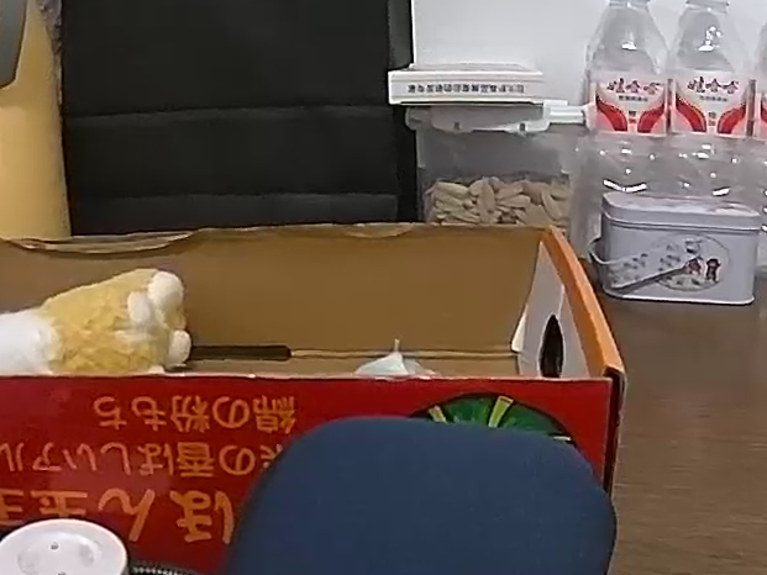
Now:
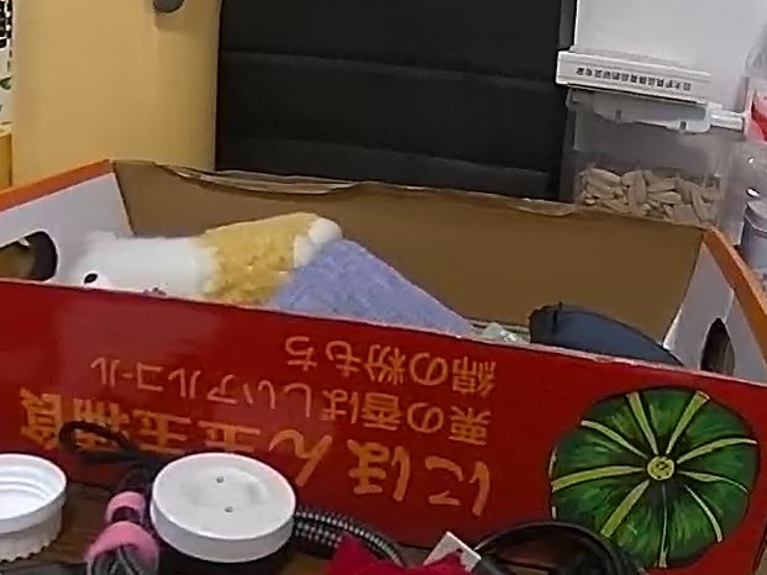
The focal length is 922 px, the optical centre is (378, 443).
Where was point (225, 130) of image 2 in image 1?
[76, 196]
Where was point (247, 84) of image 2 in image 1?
[95, 146]
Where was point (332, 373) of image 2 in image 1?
[142, 428]
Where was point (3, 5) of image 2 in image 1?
out of view
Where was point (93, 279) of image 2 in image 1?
out of view
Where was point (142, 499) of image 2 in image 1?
out of view
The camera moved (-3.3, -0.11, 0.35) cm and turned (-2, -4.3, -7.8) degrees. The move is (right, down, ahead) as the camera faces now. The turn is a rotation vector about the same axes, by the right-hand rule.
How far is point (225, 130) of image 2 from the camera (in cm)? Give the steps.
Same point in image 1: (76, 196)
Lens distortion: too large to triangulate
Depth by eye ~ 65.1 cm
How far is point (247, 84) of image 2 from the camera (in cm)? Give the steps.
Same point in image 1: (95, 146)
Lens distortion: too large to triangulate
Depth by eye ~ 63.5 cm
